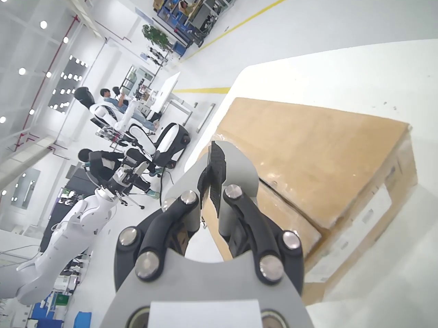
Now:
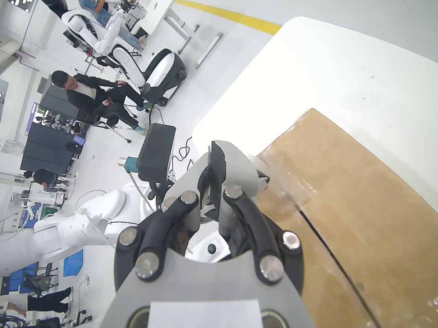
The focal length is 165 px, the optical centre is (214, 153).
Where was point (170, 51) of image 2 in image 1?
[175, 124]
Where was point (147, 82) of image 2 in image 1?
[157, 149]
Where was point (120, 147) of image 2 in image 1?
[135, 215]
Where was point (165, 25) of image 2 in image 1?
[172, 107]
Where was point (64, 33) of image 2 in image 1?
[91, 120]
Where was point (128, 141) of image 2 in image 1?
[142, 207]
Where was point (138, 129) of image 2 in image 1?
[151, 193]
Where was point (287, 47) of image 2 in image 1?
[242, 85]
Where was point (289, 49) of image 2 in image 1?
[243, 85]
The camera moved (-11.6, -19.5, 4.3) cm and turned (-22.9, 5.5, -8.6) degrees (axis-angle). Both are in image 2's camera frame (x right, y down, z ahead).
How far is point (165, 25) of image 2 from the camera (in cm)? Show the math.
In image 1: (172, 107)
Lens distortion: too large to triangulate
Depth ≈ 301.5 cm
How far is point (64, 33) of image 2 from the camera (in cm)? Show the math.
In image 1: (91, 120)
Lens distortion: too large to triangulate
Depth ≈ 139.7 cm
